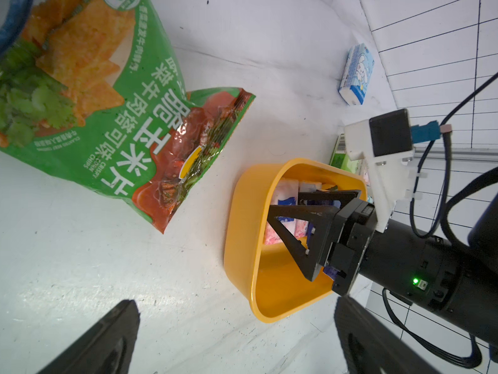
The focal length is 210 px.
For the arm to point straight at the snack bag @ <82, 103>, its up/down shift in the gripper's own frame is 7.5 centimetres up.
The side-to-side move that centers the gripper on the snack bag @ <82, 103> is 8.1 centimetres to the left.
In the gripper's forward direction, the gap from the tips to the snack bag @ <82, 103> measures 5.8 centimetres.
